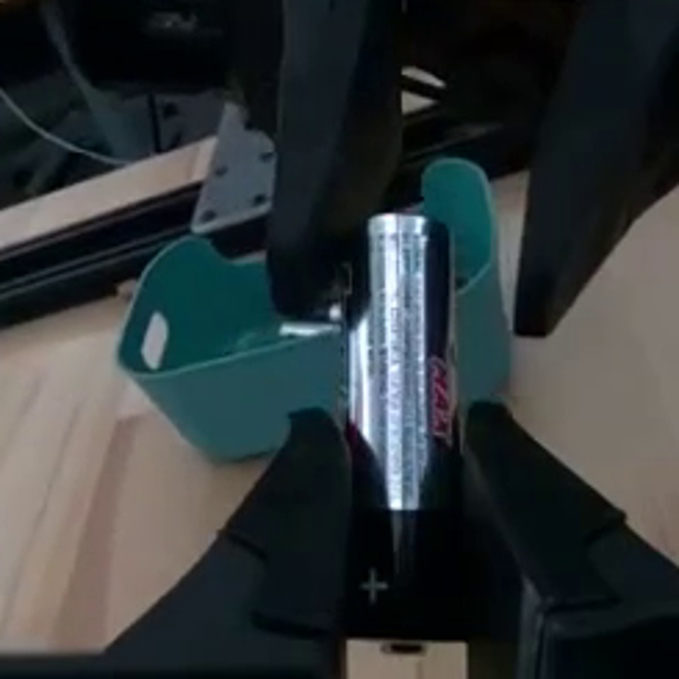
- Give the true size of the silvery battery along its longest axis. Reply in plain English.
- The estimated length of the silvery battery is 4.9 centimetres.
- width check, the silvery battery vs 3 centimetres: is it wider
Yes or no?
- No
- Compare the depth of the silvery battery and the teal bin; which is closer to the camera? Reply in plain English.
- In this photo, of the silvery battery and the teal bin, the one closer to the camera is the silvery battery.
